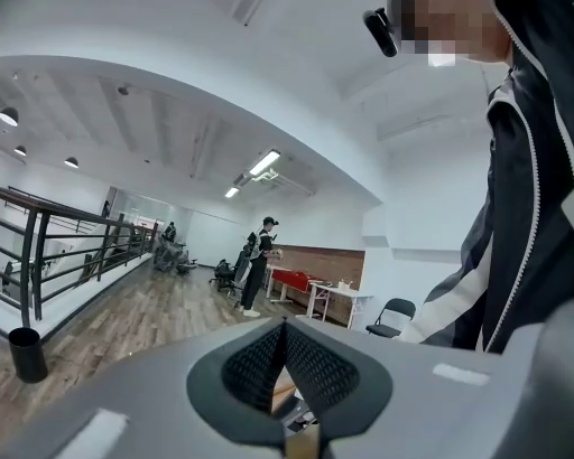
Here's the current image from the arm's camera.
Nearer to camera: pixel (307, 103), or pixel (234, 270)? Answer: pixel (307, 103)
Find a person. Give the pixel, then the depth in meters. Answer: (258, 270), 2.67 m
